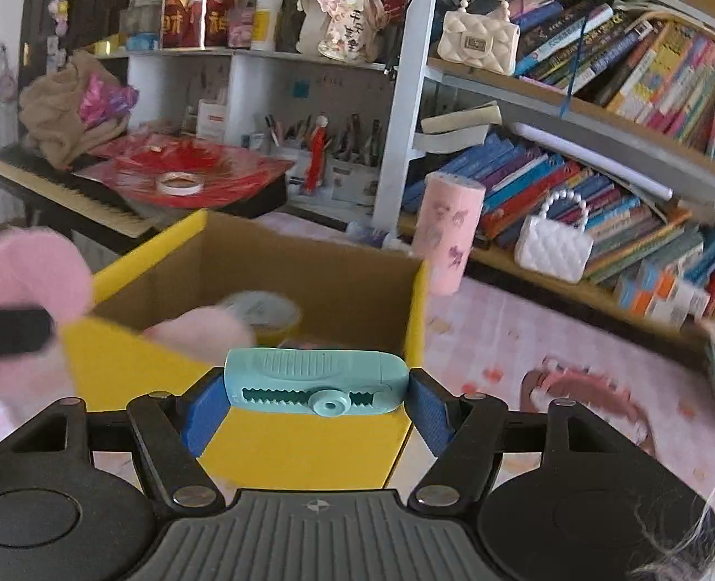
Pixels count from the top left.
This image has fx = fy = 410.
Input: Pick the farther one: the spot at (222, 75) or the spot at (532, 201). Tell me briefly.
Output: I'd go with the spot at (222, 75).
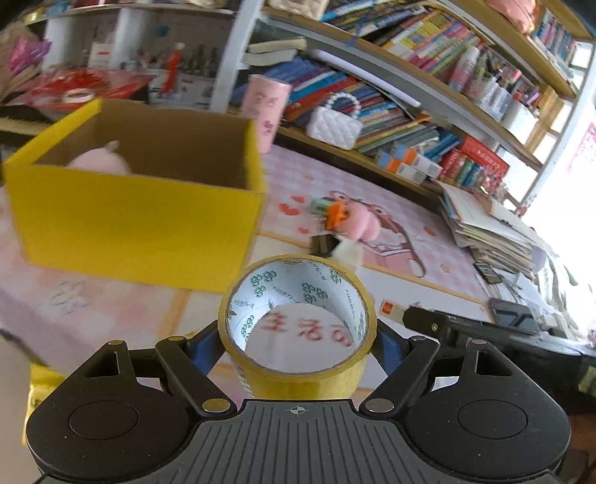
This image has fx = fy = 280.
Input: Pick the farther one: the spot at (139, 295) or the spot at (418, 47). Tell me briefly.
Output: I'd go with the spot at (418, 47).
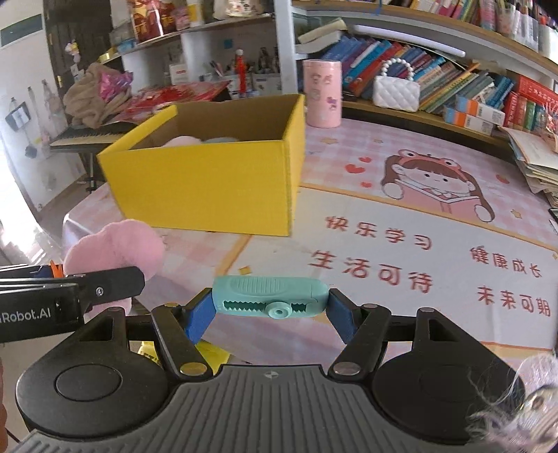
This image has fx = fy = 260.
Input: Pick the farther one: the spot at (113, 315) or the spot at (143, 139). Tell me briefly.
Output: I'd go with the spot at (143, 139).
